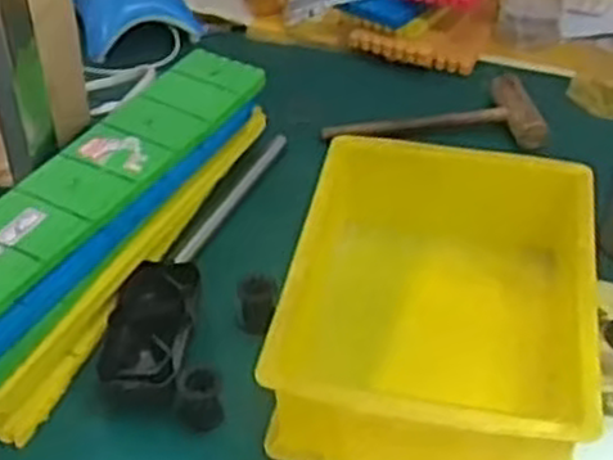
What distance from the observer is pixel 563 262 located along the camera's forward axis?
1.980 feet

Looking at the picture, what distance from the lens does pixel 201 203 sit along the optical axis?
2.366ft

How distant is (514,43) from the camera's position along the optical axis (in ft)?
3.04

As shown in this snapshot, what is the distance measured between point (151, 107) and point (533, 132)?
1.012 ft

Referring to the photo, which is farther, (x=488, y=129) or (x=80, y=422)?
(x=488, y=129)

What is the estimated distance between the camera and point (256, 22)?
3.110ft

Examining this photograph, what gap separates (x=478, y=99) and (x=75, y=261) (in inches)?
17.42

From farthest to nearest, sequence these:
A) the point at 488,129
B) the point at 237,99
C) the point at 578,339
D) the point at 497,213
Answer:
the point at 488,129
the point at 237,99
the point at 497,213
the point at 578,339

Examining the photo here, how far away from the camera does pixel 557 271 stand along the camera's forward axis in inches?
23.86

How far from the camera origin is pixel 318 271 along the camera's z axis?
27.38 inches

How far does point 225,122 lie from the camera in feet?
2.34

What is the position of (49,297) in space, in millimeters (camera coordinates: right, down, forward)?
(-153, 40, 574)

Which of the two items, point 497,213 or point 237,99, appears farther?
point 237,99

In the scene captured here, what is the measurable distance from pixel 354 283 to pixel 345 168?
0.08 m

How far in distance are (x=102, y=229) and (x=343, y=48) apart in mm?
381

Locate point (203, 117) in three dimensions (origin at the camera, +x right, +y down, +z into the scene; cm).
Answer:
(-7.4, -8.1, 69.4)

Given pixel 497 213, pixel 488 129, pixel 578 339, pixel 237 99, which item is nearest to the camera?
pixel 578 339

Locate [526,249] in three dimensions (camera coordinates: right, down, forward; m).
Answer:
(0.140, 0.012, 0.631)

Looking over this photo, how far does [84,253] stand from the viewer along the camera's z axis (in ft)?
1.96

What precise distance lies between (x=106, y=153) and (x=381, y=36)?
1.099ft

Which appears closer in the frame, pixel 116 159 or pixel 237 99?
pixel 116 159

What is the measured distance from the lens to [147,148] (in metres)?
0.67

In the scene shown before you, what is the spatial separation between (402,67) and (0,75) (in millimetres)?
407
